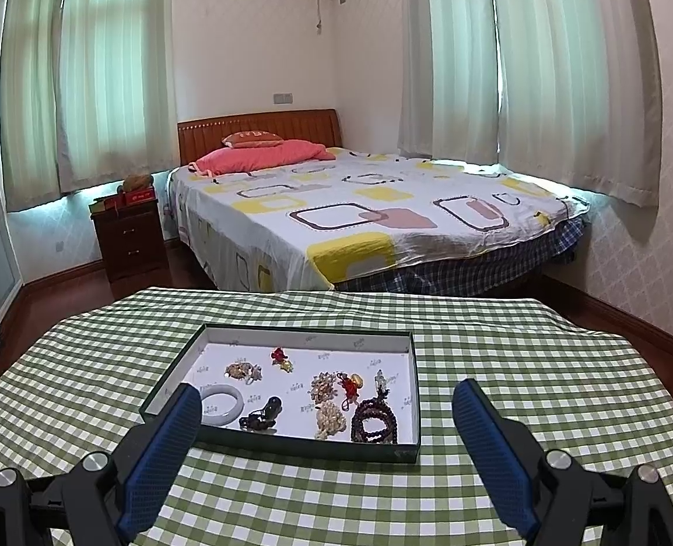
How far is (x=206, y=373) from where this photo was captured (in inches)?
19.09

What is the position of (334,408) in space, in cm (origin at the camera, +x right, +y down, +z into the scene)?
(-0.2, 15.6, 39.2)

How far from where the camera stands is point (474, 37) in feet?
5.02

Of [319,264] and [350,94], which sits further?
[350,94]

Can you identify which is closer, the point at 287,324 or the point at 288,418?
the point at 288,418

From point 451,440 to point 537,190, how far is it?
1.48 metres

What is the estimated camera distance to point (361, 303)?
70.2 centimetres

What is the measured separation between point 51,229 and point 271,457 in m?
2.61

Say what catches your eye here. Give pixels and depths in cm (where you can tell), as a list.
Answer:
- desk (337, 534): 26.3 cm
- pale bangle (221, 403)
- red charm (280, 355): 50.6 cm
- dark beaded bracelet (375, 422)
- shallow box (398, 342): 51.4 cm

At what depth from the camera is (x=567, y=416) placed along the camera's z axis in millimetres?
367

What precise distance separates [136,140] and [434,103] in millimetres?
1981

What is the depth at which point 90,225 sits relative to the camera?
84.23 inches

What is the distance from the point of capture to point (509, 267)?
3.795ft

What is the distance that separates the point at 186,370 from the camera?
482mm

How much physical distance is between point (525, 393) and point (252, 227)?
0.79 metres

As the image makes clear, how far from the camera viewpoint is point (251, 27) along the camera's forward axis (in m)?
2.33

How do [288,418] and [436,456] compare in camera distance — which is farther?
[288,418]

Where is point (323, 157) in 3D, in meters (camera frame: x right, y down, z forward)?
(-0.084, -0.817, 2.425)
